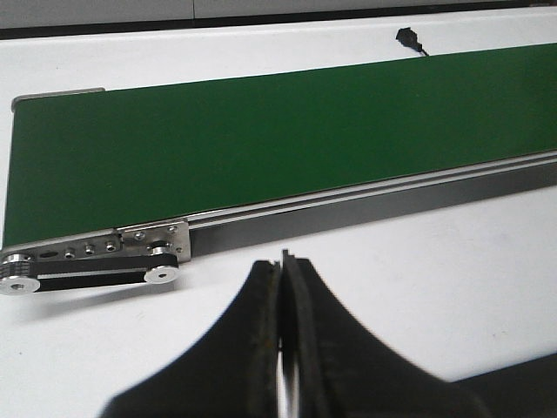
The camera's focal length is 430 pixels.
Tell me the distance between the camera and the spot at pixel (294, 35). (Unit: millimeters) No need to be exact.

593

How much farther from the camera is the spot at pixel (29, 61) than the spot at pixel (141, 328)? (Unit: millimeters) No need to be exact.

166

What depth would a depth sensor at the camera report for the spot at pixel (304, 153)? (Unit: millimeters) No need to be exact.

383

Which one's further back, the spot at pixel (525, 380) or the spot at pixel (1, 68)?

spot at pixel (1, 68)

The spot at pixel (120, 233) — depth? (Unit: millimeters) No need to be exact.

323

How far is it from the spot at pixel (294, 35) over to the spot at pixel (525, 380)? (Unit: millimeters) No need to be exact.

477

